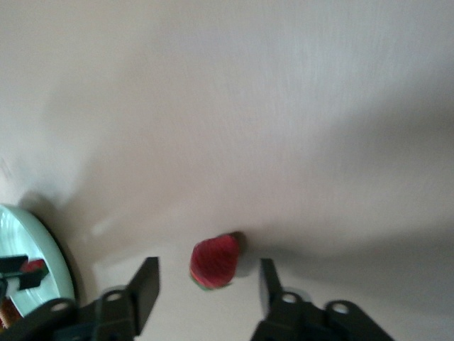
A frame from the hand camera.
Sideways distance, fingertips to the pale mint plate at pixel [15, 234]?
0.288 metres left
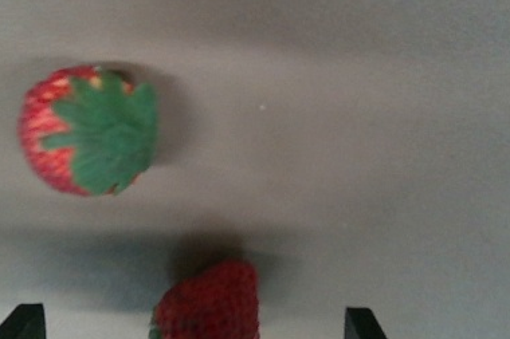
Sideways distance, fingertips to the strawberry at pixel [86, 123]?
0.021 metres left
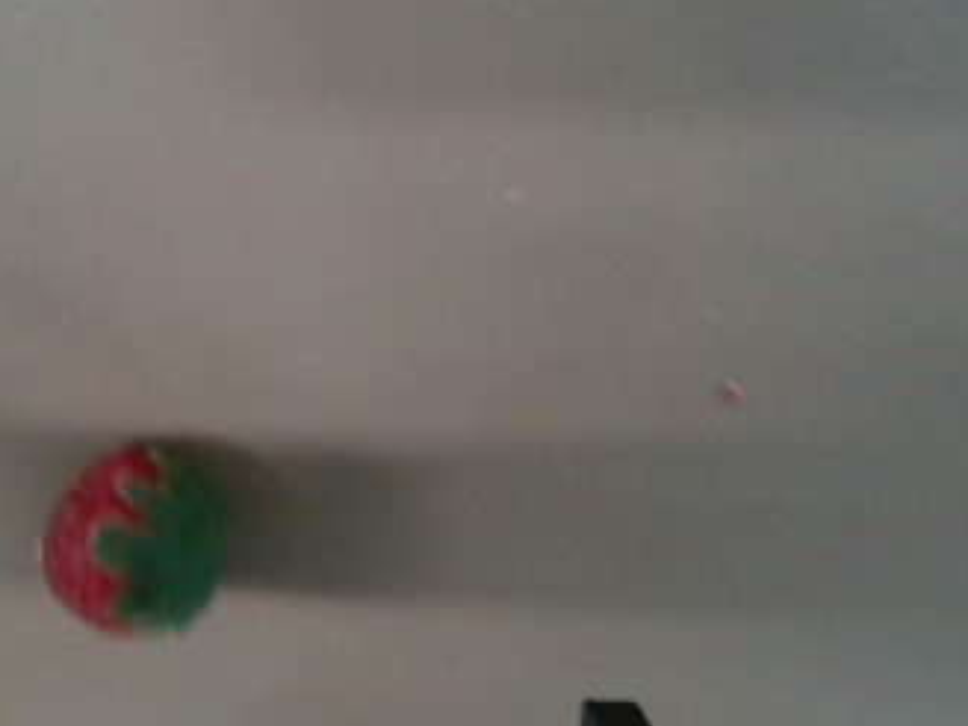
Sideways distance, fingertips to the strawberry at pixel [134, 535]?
0.021 metres left
